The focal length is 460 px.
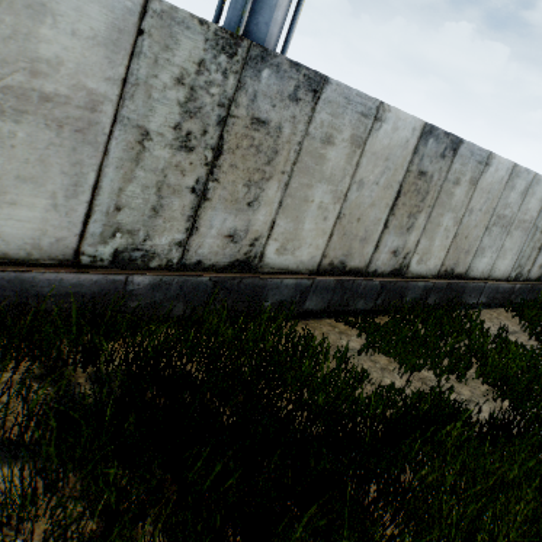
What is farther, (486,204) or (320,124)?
(486,204)

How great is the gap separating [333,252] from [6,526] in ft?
17.4

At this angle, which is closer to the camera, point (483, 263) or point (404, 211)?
point (404, 211)

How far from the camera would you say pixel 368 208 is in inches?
300

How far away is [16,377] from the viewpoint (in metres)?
4.90

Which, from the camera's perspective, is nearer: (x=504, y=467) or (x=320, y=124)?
(x=504, y=467)

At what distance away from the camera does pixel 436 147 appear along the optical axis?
786cm

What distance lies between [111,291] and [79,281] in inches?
15.7

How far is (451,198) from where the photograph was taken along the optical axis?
8.87m

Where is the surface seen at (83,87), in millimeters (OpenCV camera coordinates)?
(-1778, -1773, 4464)

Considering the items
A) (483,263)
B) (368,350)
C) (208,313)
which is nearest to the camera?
(208,313)

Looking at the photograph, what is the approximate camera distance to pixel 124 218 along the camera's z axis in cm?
537

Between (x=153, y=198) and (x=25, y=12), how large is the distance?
2.16 meters

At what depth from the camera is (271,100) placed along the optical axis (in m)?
5.61

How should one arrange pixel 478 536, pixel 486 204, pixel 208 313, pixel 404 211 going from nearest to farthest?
1. pixel 478 536
2. pixel 208 313
3. pixel 404 211
4. pixel 486 204

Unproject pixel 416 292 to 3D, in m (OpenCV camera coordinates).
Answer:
(3.09, 0.43, 9.68)

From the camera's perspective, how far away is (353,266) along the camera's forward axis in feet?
26.7

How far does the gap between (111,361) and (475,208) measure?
7.89m

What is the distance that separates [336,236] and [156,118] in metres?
3.57

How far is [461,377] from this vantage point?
768 cm

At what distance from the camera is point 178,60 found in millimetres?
4777

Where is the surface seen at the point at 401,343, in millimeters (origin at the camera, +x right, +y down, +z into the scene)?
(2286, 1215, 8072)

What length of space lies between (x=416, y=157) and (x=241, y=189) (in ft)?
11.3
